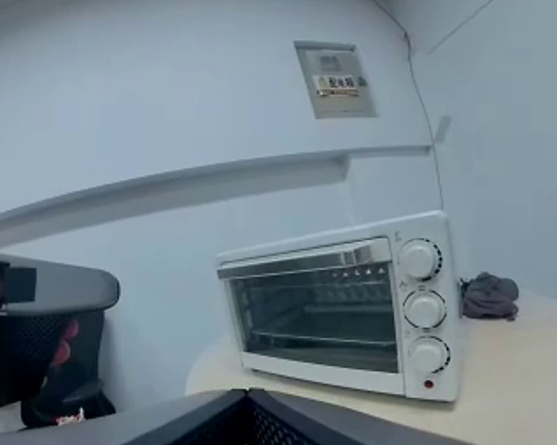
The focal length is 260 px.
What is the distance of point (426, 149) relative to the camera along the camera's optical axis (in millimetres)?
1705

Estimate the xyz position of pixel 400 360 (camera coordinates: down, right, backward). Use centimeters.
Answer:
(18.3, 17.2, -31.8)

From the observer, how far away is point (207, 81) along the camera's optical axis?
52.93 inches

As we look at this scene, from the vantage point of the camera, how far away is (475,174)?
1418 millimetres

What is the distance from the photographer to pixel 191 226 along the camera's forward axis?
134.4 centimetres

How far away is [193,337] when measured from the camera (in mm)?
1260

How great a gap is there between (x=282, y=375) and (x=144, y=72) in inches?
61.39

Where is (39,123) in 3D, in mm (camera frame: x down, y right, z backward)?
(-581, -1246, -1075)

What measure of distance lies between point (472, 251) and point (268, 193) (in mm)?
1285

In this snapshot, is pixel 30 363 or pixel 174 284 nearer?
pixel 30 363

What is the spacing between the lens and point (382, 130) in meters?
1.589

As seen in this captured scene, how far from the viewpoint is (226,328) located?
1315 millimetres

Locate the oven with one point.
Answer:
(338,314)

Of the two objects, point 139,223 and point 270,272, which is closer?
point 270,272

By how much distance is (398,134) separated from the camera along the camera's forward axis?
1619mm

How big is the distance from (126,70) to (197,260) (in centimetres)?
111.4

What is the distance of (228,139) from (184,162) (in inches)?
9.87

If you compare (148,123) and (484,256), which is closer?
(148,123)
